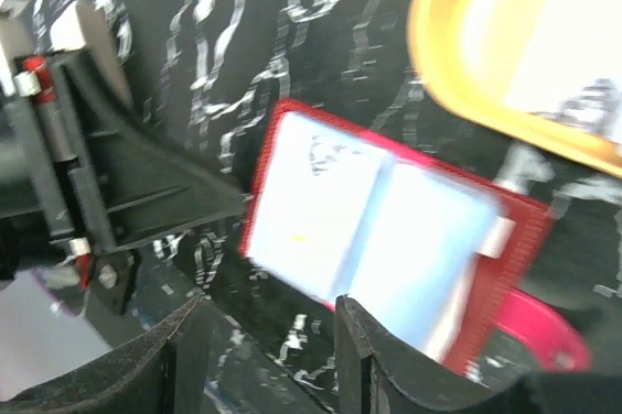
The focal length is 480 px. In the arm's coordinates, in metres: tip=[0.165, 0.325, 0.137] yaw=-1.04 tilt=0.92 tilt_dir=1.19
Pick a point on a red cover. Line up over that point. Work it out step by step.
Red cover: at (500, 271)
Going straight down, the gripper lands at: (417, 252)
Gap right in the picture ~ 0.036 m
Gap up in the picture ~ -0.006 m
Picture right, in the arm's axes = (cos(yaw), sin(yaw)) = (cos(-1.04), sin(-1.04)) = (0.506, -0.862)
Picture up, in the arm's axes = (-sin(yaw), cos(yaw)) = (0.862, 0.506)
Move = gap right * picture right + gap up * picture up = 0.036 * (0.506, -0.862) + (-0.006) * (0.862, 0.506) = (0.013, -0.034) m
Target = tip + move = (0.165, 0.325) + (0.013, -0.034) = (0.178, 0.291) m
Distance to move = sqrt(0.013**2 + (-0.034)**2) = 0.036 m
Lined up to begin with (within 0.02 m)? 0.036 >= 0.02, so no
